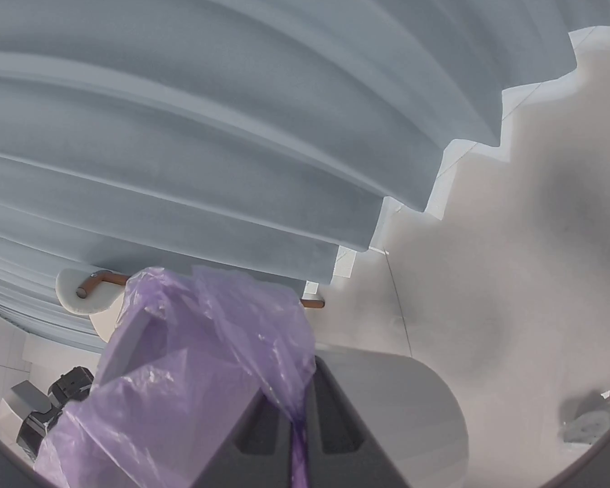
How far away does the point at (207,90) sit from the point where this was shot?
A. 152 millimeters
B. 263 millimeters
B.
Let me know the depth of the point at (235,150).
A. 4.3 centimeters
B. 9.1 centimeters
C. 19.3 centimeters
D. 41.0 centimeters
D.
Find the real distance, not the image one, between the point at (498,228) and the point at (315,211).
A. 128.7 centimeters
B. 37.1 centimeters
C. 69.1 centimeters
B.
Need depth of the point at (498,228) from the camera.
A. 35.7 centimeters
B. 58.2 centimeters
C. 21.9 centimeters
A.
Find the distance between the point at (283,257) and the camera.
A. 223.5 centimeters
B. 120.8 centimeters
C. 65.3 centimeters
C.
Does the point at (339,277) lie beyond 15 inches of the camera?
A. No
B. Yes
B.
